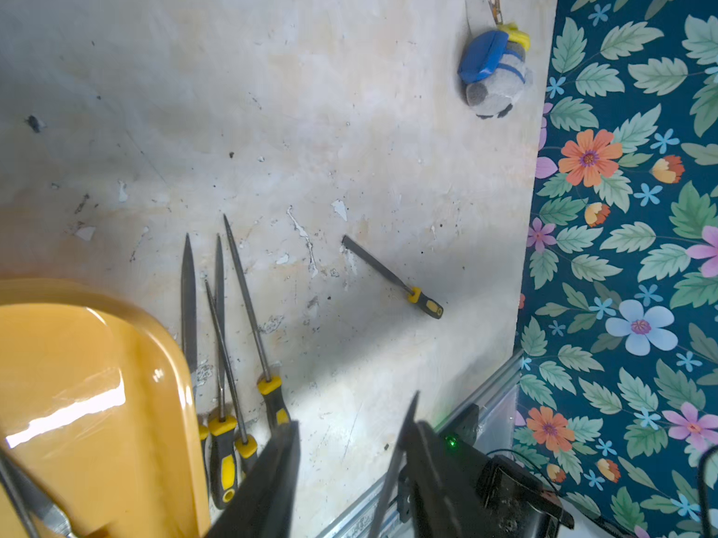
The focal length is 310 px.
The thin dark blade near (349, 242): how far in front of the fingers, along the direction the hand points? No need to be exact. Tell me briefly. Looks like 189 millimetres.
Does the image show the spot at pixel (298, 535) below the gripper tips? Yes.
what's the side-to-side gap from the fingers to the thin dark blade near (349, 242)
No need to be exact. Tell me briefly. 10 millimetres to the left.
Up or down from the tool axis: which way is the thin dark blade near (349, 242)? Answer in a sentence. It's down in the gripper's frame.
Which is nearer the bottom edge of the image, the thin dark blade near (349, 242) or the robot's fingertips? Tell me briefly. The robot's fingertips are nearer the bottom of the image than the thin dark blade near (349, 242).
